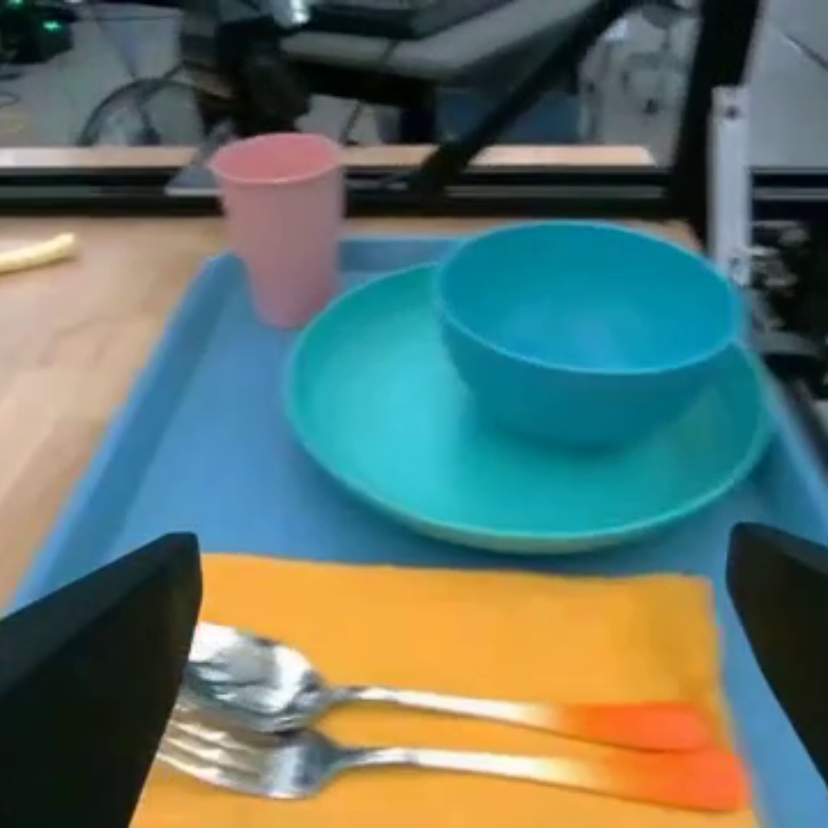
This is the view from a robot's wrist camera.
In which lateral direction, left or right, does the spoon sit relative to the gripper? left
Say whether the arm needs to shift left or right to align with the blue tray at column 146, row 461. left
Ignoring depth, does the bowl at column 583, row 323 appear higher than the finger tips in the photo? yes
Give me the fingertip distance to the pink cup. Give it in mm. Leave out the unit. 378
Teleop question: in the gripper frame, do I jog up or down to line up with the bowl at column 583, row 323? down
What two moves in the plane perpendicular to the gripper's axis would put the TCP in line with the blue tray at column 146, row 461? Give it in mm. left 144 and down 103
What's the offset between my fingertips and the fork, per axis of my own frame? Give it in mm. left 37, down 149 and forward 114
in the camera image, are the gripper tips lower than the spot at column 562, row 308 yes
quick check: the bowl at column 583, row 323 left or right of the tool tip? right
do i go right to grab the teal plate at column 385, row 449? no
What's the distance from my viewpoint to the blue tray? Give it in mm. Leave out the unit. 406
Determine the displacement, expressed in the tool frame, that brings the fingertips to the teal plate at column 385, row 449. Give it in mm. left 14, down 96 and forward 279
